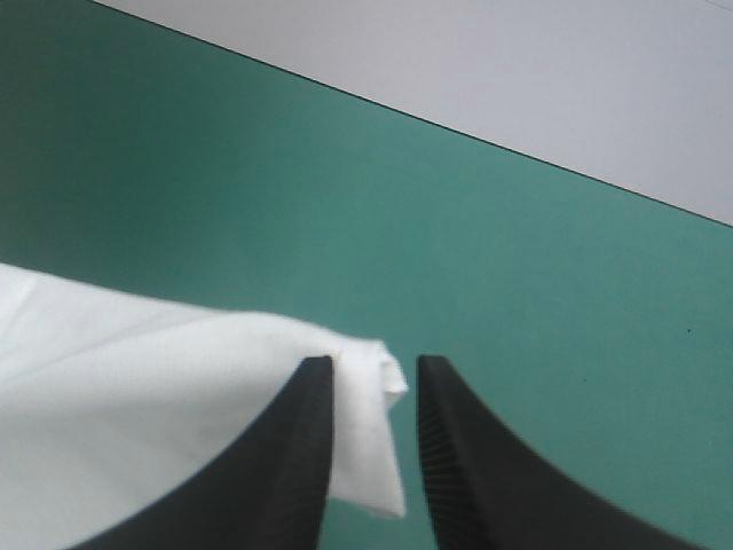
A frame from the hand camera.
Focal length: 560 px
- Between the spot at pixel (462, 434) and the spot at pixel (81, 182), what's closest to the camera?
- It's the spot at pixel (462, 434).
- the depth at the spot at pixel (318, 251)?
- Estimated at 38.1 cm.
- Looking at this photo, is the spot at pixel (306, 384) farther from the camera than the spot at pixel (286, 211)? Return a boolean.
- false
